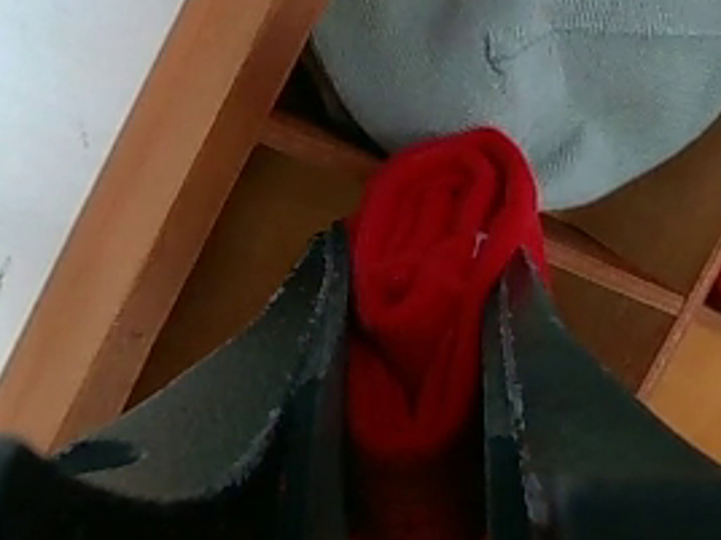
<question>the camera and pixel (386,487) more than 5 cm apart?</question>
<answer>Yes.</answer>
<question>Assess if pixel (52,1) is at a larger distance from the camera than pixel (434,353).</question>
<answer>Yes.</answer>
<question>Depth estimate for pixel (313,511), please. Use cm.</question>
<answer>Approximately 9.5 cm.</answer>
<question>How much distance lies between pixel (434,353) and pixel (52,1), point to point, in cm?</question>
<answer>I'd say 9.2 cm.</answer>
